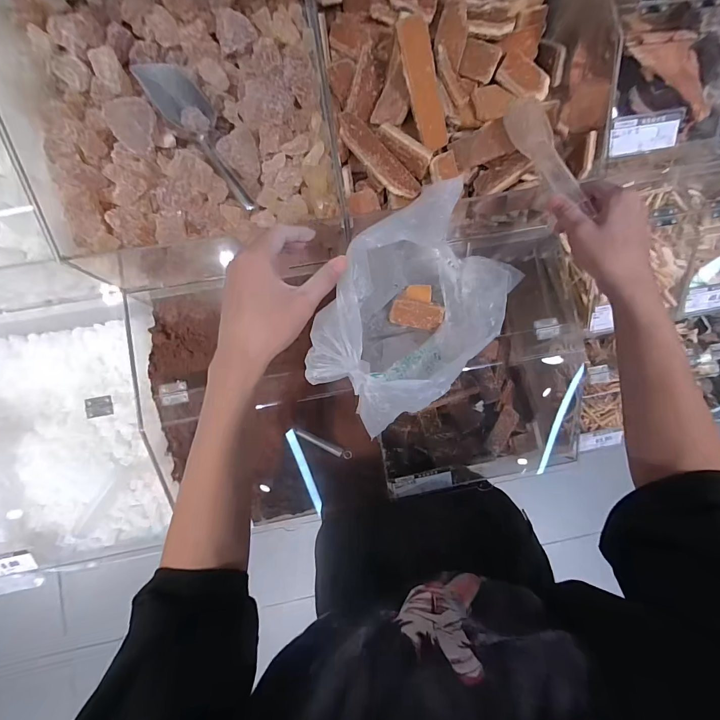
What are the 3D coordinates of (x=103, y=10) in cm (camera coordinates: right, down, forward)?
(-30.8, -42.1, 46.5)

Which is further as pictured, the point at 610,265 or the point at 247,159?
the point at 247,159

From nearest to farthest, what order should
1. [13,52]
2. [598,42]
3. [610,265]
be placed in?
[610,265], [13,52], [598,42]

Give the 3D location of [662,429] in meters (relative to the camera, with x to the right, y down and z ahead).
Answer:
(0.295, 0.068, 0.326)

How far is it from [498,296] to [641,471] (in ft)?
0.847

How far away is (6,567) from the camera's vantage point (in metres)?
0.568

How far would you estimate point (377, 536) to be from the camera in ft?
1.648

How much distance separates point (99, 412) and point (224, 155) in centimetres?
39.2

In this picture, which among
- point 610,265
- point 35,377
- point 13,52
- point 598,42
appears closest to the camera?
point 610,265

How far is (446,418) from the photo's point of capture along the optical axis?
71.2 cm

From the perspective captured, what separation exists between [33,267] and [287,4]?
0.451m

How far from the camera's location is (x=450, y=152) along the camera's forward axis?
45.9 centimetres

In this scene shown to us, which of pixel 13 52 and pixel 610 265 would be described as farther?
pixel 13 52

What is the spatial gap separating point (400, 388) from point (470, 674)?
0.258m

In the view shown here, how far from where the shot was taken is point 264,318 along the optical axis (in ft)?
0.997

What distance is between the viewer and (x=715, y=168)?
0.579 metres

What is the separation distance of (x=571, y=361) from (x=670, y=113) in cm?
37.2

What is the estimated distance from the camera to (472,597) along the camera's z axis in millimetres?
325

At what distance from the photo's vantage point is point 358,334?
390 mm

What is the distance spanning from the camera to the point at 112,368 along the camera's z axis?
2.254ft

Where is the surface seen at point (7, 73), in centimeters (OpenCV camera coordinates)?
(-40.5, -32.9, 44.7)

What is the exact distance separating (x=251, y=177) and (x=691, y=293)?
0.722 metres

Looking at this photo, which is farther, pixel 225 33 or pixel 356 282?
pixel 225 33
